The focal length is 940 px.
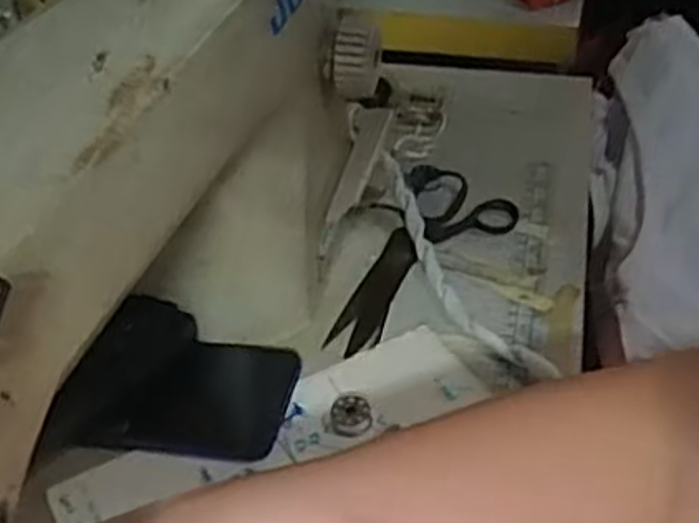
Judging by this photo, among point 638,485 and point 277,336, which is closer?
point 638,485

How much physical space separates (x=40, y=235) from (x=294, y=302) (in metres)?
0.266

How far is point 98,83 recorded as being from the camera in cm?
33.2

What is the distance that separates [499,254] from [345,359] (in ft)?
0.441

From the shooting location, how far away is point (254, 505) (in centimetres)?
35.1

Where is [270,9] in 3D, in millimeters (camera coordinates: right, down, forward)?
(-37, -119, 447)

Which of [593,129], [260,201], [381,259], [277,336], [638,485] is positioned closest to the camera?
[638,485]

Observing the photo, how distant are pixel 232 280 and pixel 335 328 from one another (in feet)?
0.245

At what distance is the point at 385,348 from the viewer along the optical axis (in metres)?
0.528

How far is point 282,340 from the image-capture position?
1.771 feet

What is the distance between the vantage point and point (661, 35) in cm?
81.1

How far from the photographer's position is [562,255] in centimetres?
59.1

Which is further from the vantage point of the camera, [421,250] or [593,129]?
[593,129]

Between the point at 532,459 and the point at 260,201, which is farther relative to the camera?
the point at 260,201

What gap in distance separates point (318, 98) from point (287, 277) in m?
0.102

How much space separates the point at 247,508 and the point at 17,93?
0.167 metres

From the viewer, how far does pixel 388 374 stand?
0.513 metres

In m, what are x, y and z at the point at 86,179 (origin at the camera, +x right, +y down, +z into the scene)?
(-0.083, -0.026, 0.304)

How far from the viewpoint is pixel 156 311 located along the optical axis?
1.688 ft

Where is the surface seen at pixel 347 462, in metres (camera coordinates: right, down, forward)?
(-0.001, 0.077, 0.361)

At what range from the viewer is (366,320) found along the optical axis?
0.552 m

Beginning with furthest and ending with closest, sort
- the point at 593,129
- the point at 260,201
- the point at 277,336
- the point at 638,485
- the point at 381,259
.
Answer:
the point at 593,129 → the point at 381,259 → the point at 277,336 → the point at 260,201 → the point at 638,485

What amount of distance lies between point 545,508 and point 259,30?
0.245 meters
